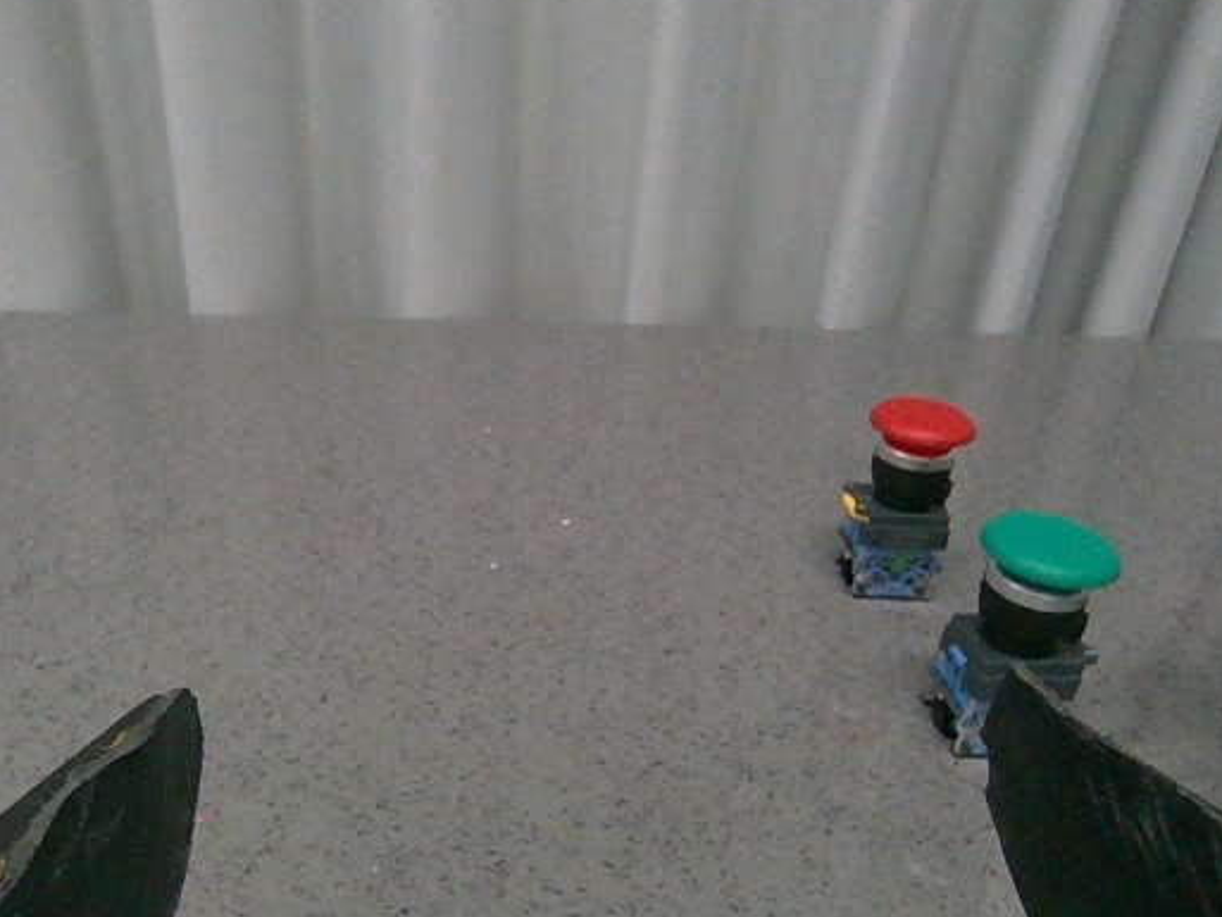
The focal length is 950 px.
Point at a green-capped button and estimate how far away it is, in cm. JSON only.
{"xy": [1049, 551], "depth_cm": 27.8}
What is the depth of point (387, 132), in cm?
63.9
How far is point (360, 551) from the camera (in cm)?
41.5
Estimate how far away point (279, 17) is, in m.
0.618
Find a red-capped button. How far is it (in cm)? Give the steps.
Pixel: (927, 427)
Endpoints: (870, 419), (976, 434)
Span in pixels = √((976 − 870)² + (434 − 419)²) = 107 px
Real span ≈ 3.7 cm
Depth = focal length × real span / span in pixels = 950 × 3.7 / 107 = 32.9 cm
